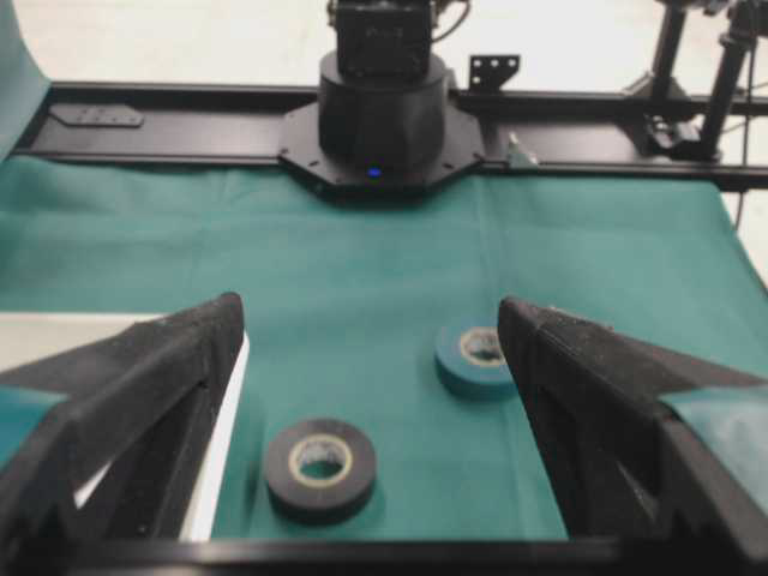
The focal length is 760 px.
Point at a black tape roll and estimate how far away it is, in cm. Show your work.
Pixel: (313, 498)
Opposite edges: (265, 471), (375, 471)
Apparent size = 375 - 265 = 110 px
Actual size ≈ 6.5 cm
Distance = focal length * actual size / apparent size = 760 * 6.5 / 110 = 44.9 cm
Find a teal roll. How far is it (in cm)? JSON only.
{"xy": [473, 369], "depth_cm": 52.8}
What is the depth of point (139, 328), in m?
0.133
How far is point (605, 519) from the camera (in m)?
0.124
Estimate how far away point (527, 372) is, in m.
0.151
